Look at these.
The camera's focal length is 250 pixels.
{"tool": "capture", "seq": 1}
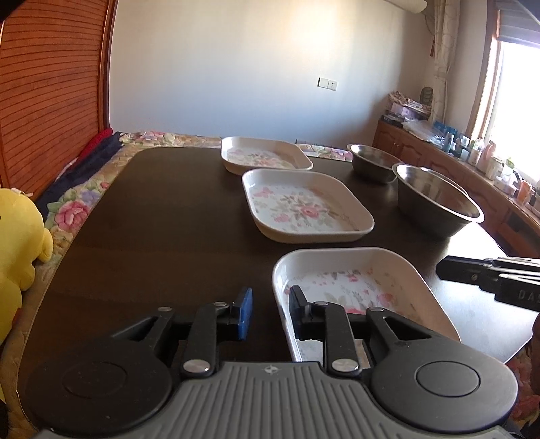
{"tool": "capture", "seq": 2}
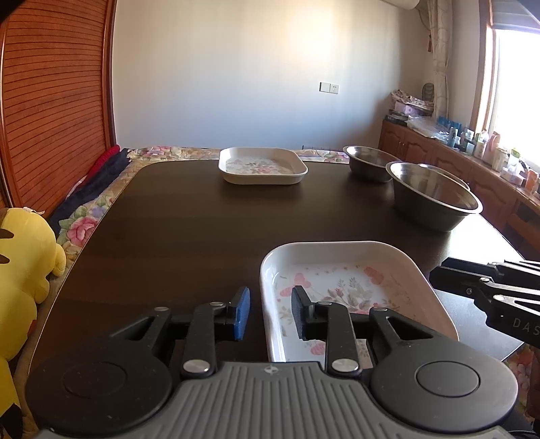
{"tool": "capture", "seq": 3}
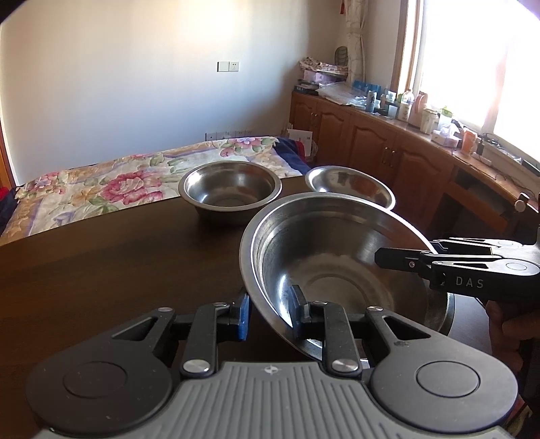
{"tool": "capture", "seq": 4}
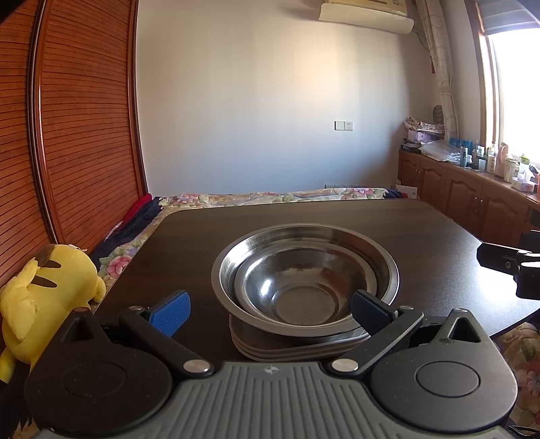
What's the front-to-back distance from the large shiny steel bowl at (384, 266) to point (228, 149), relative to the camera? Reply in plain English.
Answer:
192.6 centimetres, approximately.
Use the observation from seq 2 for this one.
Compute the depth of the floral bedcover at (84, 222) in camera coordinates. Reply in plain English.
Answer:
The camera is 59.1 centimetres from the floral bedcover at (84, 222).
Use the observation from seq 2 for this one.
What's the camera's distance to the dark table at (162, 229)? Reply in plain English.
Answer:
Estimated at 27.2 centimetres.
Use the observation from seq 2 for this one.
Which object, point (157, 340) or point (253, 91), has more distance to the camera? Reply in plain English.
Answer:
Probably point (253, 91).
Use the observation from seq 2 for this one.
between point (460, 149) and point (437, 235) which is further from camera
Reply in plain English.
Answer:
It's point (460, 149).
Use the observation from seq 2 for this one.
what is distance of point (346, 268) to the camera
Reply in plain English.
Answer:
Point (346, 268) sits about 22.1 centimetres away.
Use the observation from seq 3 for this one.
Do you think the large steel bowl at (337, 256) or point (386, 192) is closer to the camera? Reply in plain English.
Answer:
The nearer one is the large steel bowl at (337, 256).
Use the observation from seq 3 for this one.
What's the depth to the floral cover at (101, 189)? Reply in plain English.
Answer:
It's about 85.2 centimetres away.
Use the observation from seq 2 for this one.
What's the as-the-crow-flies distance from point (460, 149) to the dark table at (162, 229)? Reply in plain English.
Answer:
Roughly 190.1 centimetres.
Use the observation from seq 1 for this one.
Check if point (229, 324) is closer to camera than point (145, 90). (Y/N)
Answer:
Y.
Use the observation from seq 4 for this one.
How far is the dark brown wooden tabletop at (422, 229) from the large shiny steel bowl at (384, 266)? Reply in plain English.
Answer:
About 31.2 centimetres apart.
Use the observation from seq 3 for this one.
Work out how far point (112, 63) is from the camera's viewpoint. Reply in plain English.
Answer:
Its depth is about 119.1 centimetres.
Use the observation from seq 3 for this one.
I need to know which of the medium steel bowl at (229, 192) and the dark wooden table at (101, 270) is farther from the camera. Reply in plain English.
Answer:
My answer is the medium steel bowl.
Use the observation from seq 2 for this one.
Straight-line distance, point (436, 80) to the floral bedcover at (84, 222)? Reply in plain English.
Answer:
I get 249.8 centimetres.
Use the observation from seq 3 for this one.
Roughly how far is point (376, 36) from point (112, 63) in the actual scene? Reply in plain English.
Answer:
196.4 centimetres
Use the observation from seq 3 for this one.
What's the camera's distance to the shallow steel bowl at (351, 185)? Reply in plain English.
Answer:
Roughly 37.4 centimetres.
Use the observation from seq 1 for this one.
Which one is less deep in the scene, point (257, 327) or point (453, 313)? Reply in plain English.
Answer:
Should be point (257, 327).
